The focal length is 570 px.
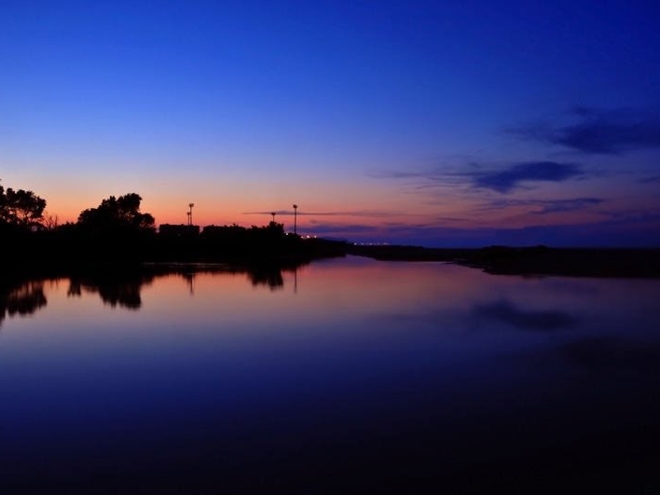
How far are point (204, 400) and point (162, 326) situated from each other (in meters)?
8.01

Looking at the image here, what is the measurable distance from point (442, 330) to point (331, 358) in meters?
5.00

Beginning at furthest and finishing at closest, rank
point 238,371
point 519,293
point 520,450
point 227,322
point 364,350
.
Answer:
point 519,293 > point 227,322 > point 364,350 > point 238,371 > point 520,450

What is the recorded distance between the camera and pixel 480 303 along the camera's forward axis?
22.9 metres

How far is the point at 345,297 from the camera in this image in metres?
25.3

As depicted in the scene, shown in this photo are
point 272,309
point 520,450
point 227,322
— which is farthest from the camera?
point 272,309

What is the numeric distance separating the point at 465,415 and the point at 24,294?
23793mm

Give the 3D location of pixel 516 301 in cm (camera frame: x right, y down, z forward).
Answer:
(759, 221, 2334)

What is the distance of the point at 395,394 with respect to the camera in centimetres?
933

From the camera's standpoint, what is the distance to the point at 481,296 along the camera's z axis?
25.5 metres

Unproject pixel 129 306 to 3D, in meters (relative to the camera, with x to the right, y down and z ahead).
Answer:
(-7.56, 2.22, 21.28)

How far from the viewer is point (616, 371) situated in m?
10.9

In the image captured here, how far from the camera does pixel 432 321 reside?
710 inches

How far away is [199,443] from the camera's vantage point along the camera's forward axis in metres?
7.07

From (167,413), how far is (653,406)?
714 centimetres

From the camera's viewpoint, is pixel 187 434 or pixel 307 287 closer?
pixel 187 434

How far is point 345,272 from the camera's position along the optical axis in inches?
1863

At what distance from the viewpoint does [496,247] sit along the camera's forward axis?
77.8 metres

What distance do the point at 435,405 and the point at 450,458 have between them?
2.17 meters

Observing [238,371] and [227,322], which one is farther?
[227,322]

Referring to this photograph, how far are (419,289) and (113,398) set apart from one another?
880 inches

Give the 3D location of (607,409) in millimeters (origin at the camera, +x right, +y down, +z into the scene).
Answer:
(4051, 2373, 8416)

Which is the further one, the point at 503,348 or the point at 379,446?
the point at 503,348
